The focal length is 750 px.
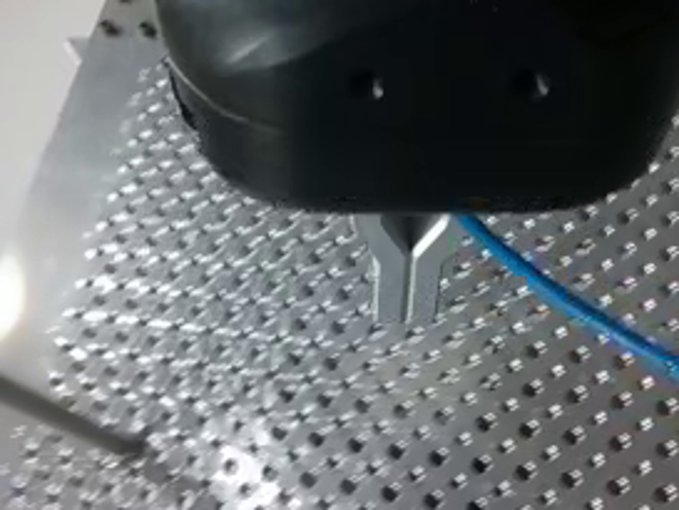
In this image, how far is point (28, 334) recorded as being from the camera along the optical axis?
1.409 ft

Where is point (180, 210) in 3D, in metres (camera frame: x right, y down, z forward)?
(-0.094, -0.026, 0.448)

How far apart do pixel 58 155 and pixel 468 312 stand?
27.9cm

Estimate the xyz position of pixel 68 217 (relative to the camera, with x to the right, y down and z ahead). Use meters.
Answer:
(-0.164, -0.022, 0.461)

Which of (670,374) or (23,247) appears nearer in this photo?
(670,374)

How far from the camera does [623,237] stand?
0.39m

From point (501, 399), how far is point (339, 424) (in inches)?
3.15

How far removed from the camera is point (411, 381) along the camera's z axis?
1.230 ft

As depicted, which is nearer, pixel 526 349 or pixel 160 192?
pixel 526 349

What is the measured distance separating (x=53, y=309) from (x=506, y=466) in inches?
10.41

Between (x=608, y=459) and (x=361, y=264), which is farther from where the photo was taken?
(x=361, y=264)

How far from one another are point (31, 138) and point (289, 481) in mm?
296

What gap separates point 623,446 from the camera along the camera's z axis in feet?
1.12

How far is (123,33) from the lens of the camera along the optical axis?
0.52 m

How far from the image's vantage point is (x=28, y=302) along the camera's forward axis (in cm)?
43.9

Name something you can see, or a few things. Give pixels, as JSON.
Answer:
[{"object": "blue cable", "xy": [670, 361]}]

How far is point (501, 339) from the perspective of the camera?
14.79 inches

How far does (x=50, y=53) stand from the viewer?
540 millimetres
